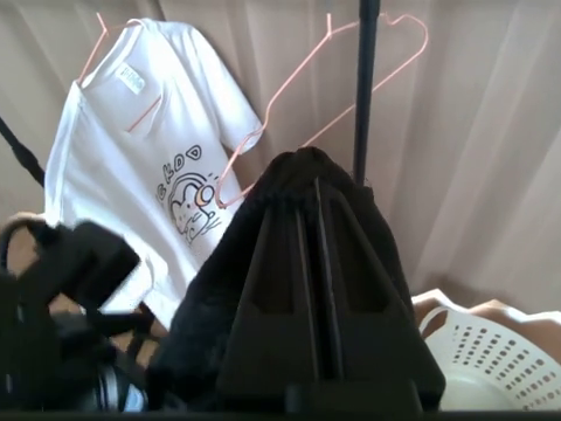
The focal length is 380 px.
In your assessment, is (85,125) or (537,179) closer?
(85,125)

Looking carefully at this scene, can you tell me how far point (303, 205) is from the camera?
114 millimetres

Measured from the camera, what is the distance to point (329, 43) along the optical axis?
2.396ft

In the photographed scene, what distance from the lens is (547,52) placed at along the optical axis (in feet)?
2.117

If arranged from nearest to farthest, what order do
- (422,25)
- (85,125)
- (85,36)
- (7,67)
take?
1. (85,125)
2. (422,25)
3. (85,36)
4. (7,67)

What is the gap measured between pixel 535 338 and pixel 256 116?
46.48 inches

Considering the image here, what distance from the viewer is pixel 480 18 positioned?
0.637m

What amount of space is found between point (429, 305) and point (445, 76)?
2.949 feet

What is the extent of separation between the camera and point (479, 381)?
115.7cm

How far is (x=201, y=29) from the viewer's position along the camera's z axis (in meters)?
0.761

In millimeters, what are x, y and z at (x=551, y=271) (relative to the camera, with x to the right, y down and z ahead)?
(777, 176, 1091)

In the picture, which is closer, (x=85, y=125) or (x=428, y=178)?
(x=85, y=125)

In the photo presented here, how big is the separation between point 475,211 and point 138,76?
84.6 cm

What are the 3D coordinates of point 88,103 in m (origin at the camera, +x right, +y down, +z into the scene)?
(-0.256, -0.143, 0.506)

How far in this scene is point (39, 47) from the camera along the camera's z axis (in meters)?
0.918

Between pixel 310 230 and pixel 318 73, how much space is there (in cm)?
74.1

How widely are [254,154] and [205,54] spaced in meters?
0.304

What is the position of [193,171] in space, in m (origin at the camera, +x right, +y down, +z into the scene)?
(-0.178, -0.081, 0.787)

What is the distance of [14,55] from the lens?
96.6cm

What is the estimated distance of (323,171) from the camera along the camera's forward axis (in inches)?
5.02

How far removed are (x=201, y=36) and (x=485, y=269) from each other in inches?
40.55

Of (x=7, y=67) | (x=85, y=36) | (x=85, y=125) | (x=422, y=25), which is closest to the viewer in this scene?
(x=85, y=125)
